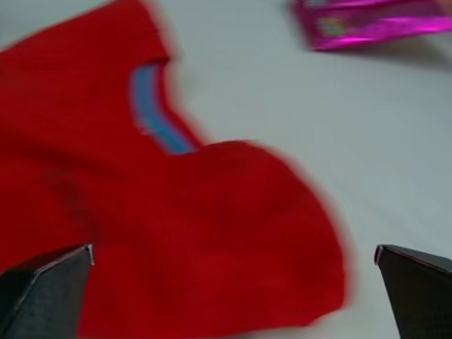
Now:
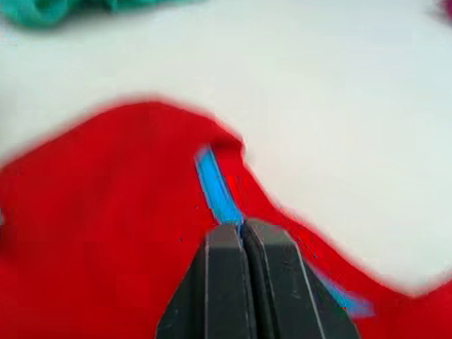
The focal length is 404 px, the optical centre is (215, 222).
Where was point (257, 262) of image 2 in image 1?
on the gripper
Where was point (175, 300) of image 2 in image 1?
on the gripper
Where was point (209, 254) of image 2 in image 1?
on the gripper
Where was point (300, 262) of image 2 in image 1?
on the gripper
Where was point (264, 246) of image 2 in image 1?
on the gripper
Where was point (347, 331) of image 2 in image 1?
on the gripper
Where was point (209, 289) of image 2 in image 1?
on the gripper
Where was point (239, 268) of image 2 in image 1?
on the gripper
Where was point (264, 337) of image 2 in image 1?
on the gripper
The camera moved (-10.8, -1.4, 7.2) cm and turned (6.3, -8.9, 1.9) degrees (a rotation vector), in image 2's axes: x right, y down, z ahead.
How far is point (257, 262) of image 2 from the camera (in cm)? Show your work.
In image 1: it moves with the camera, so can't triangulate
Depth ≈ 7.2 cm
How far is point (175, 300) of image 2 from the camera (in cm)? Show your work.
In image 1: it moves with the camera, so can't triangulate
Depth ≈ 6.8 cm
